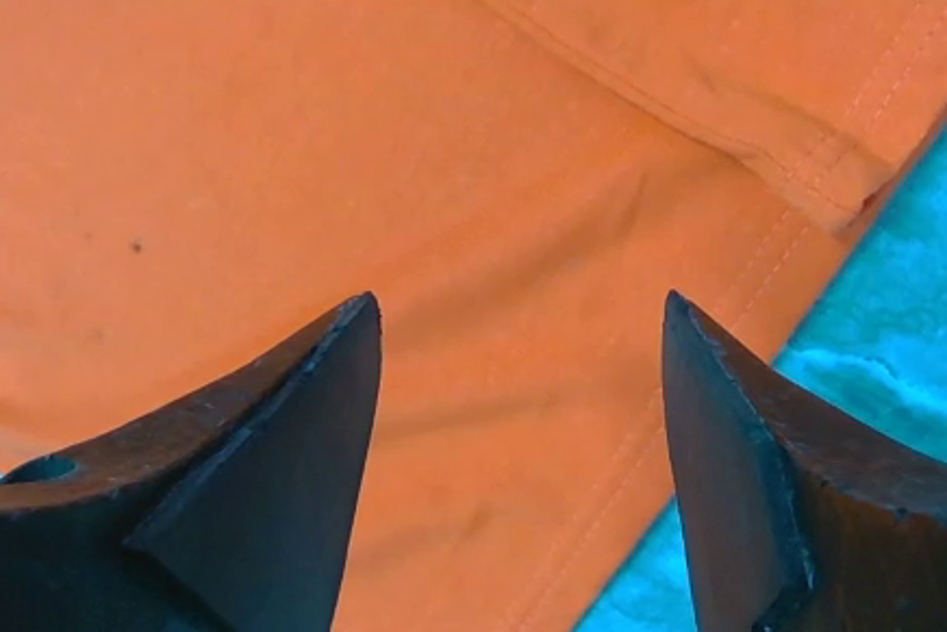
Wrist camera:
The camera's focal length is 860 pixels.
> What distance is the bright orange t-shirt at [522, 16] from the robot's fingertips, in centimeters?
10.8
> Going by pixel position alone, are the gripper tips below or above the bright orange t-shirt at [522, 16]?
below
